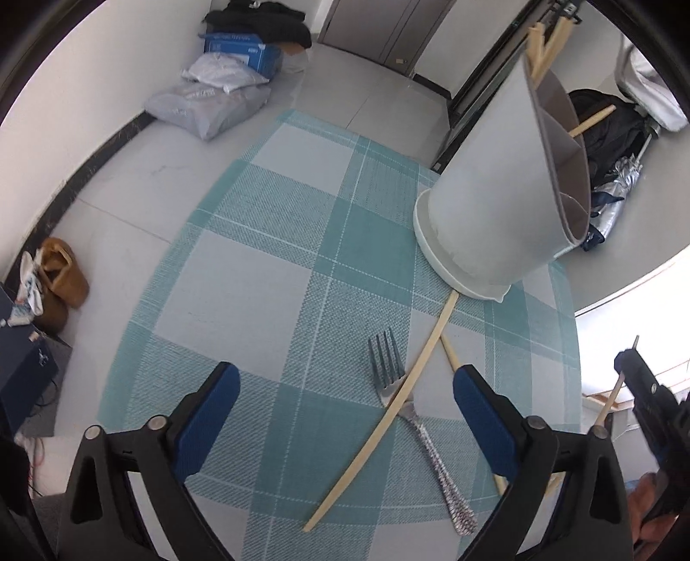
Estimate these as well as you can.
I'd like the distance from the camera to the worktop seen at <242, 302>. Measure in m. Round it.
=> Relative to the camera, the worktop seen at <242, 302> sits at a depth of 0.14 m.
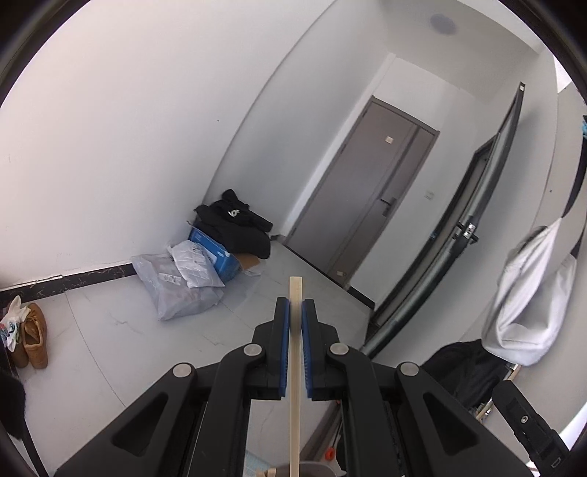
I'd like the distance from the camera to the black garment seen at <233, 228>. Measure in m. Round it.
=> Relative to the camera, the black garment seen at <233, 228> sits at a depth of 1.08 m.
